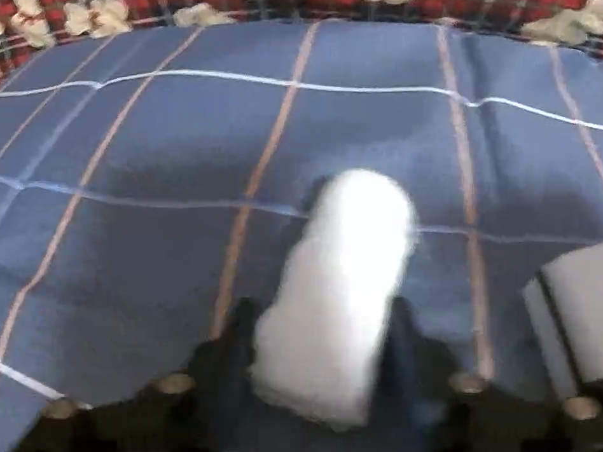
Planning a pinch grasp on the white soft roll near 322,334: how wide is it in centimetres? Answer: 3.2
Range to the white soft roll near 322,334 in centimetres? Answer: 9.7
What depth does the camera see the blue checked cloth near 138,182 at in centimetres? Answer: 16.4
